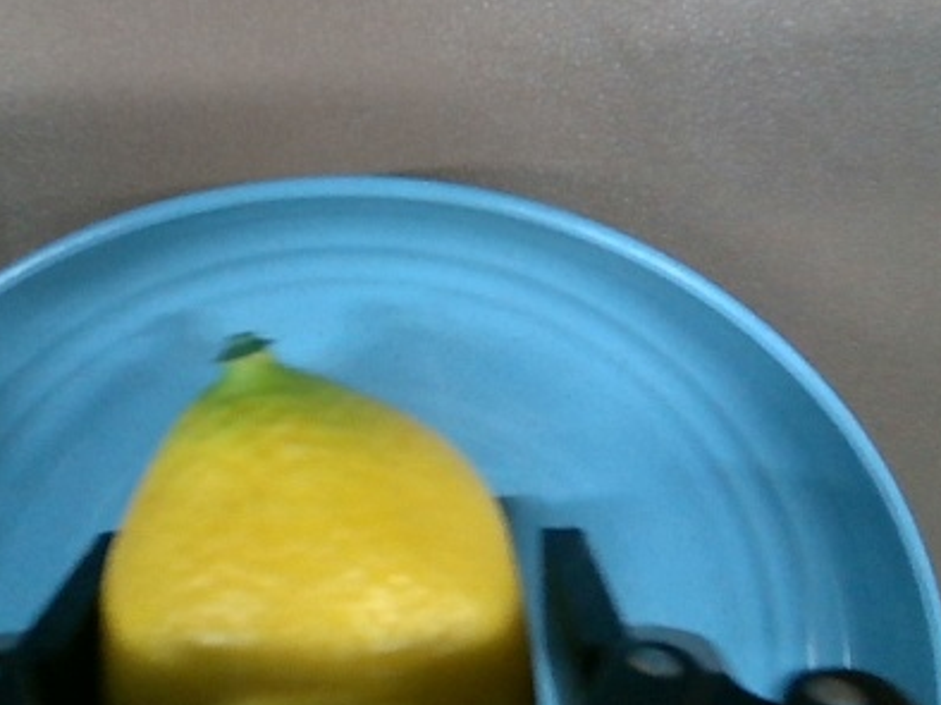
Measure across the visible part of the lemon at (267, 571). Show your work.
Physical size ≈ 5.5 cm
Endpoints: (106, 571), (517, 571)
Size in pixels = 517 − 106 = 411 px
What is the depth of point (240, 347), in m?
0.152
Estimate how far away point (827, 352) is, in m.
0.169
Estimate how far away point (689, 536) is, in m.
0.162
